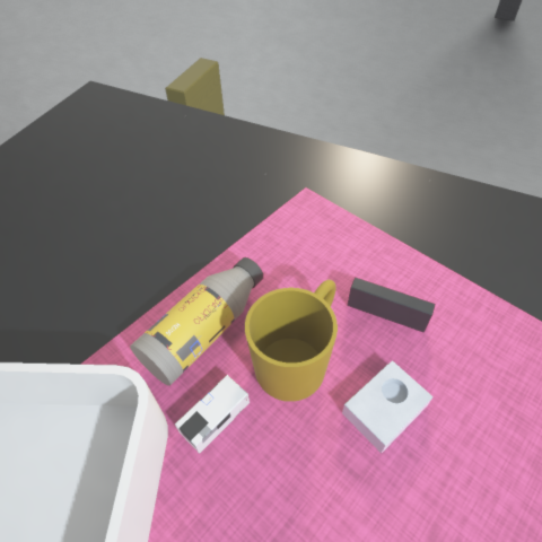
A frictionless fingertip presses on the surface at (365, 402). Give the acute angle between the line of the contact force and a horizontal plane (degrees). 90 deg
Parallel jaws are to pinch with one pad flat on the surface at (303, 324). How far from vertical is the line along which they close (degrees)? 87 deg
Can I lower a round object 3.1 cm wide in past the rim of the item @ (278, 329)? yes
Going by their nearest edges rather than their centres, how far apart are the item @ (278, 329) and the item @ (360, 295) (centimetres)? 1.9 cm
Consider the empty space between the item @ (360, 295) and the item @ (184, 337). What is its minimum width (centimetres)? 8.6 cm
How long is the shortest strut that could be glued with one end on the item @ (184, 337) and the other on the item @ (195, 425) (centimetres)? 3.0 cm
